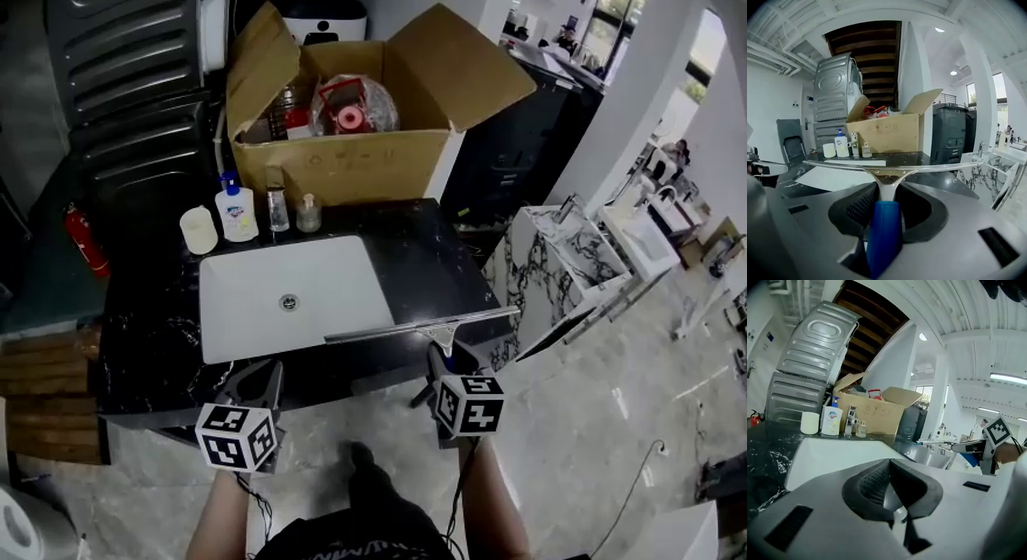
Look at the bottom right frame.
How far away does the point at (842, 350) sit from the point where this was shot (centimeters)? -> approximately 65.4cm
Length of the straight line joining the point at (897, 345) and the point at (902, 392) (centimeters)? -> approximately 116.9cm
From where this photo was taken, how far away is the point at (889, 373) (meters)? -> approximately 1.334m
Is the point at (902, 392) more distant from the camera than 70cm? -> yes
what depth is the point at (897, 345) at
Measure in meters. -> approximately 1.299m
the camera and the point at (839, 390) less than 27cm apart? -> no
